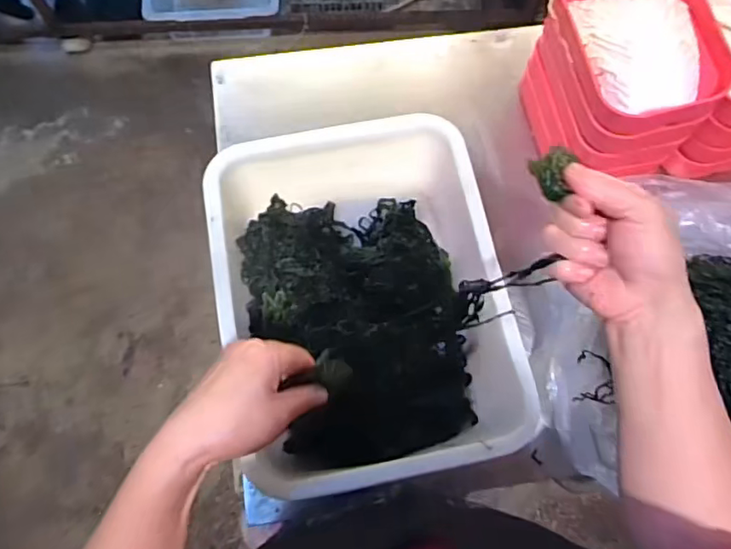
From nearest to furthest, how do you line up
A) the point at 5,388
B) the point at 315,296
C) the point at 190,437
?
the point at 190,437, the point at 315,296, the point at 5,388

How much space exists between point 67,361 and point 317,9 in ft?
3.639

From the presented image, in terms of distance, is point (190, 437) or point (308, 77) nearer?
point (190, 437)

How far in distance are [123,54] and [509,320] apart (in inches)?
57.57

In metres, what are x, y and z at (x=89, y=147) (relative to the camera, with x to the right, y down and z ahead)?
(-0.730, -0.336, 1.494)

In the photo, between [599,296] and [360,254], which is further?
[360,254]

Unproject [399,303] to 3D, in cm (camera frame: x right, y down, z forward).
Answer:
(3.2, 2.8, 53.5)

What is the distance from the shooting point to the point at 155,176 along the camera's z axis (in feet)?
4.717

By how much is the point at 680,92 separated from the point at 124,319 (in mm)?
1231

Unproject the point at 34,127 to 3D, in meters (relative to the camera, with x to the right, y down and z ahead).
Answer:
(-0.891, -0.395, 1.523)

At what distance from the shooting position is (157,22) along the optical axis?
60.10 inches

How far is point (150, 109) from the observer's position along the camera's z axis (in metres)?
1.498

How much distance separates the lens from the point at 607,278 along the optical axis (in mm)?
383

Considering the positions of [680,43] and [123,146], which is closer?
[680,43]

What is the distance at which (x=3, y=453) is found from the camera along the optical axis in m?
1.271

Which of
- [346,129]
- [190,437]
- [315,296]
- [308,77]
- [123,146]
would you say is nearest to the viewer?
[190,437]

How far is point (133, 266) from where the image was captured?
1.380m

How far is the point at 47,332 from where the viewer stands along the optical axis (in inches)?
53.22

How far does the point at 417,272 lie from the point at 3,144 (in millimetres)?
1408

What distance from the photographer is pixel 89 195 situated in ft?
4.791

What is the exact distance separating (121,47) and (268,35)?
16.08 inches

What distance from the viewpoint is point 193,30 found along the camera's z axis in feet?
5.176

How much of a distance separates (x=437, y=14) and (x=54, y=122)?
109.9cm
